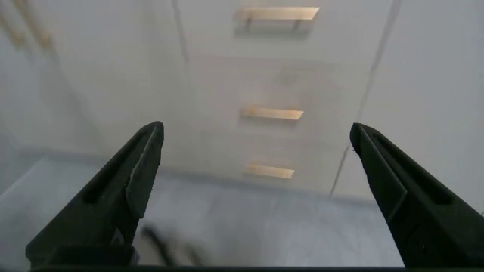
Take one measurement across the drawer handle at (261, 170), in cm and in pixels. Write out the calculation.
Physical size ≈ 15.1 cm
Endpoints: (245, 168), (292, 174)
Size in pixels = √((292 - 245)² + (174 - 168)²) = 47 px
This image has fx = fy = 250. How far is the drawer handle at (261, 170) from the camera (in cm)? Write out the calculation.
Distance from the camera = focal length × physical size / size in pixels = 250 × 15.1 / 47 = 80.3 cm
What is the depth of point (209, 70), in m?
0.578
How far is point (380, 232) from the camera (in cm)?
73.1
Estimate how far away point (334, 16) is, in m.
0.446
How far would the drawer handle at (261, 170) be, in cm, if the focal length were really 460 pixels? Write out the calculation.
Distance from the camera = focal length × physical size / size in pixels = 460 × 15.1 / 47 = 147.8 cm
